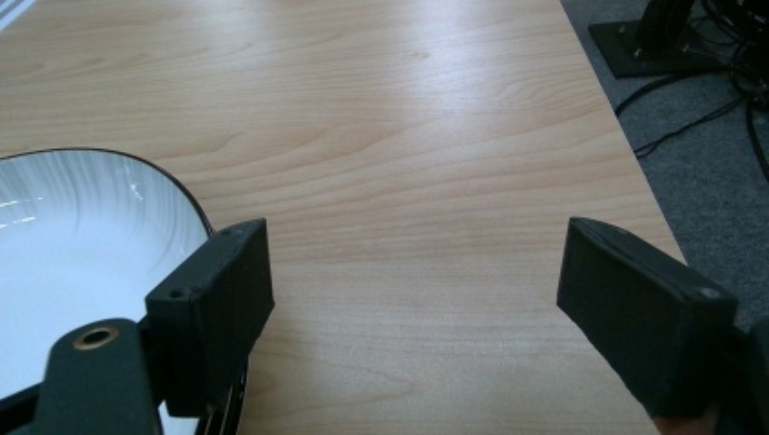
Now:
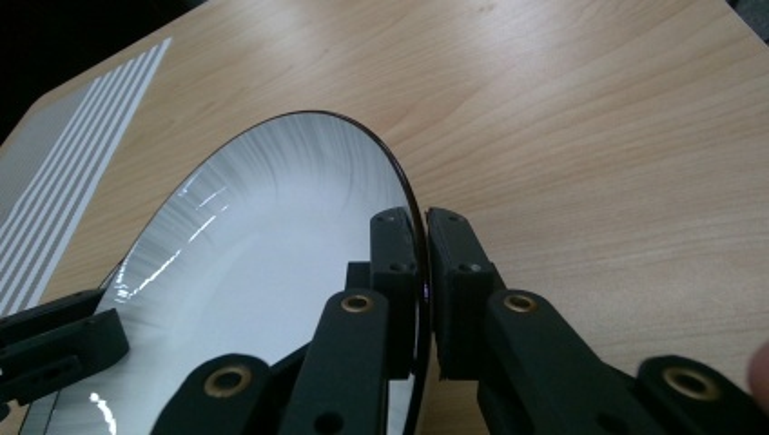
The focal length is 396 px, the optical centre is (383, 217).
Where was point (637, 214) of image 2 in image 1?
[512, 301]
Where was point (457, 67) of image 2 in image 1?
[379, 105]
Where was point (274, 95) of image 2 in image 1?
[178, 73]
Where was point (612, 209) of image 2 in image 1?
[491, 290]
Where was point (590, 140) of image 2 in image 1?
[485, 214]
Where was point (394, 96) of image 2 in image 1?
[308, 115]
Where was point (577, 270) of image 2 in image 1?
[446, 348]
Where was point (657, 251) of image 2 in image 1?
[522, 342]
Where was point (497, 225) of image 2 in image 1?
[379, 282]
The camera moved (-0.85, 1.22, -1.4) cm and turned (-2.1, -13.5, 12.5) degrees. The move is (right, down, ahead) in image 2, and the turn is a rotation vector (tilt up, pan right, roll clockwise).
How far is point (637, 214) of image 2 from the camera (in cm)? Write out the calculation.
In image 1: (512, 301)
Lens distortion: small
Without the rotation = (512, 301) rotated by (2.1, 13.5, -12.5) degrees = (640, 251)
Shift in y = 251 - 214 = 37 px
Pixels from centre = 251 - 217 = 34 px
Depth = (focal length * move down - pixels from centre * move ahead) / shift = (396 * 1.22 - 34 * (-1.4)) / 37 = (483.12 - (-47.6)) / 37 = 530.72 / 37 = 14.3 cm
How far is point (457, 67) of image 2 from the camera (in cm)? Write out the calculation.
In image 1: (379, 105)
Lens distortion: small
Without the rotation = (379, 105) rotated by (2.1, 13.5, -12.5) degrees = (447, 80)
Shift in y = 80 - 67 = 13 px
Pixels from centre = 80 - 217 = -137 px
Depth = (focal length * move down - pixels from centre * move ahead) / shift = (396 * 1.22 - (-137) * (-1.4)) / 13 = (483.12 - 191.8) / 13 = 291.32 / 13 = 22.4 cm
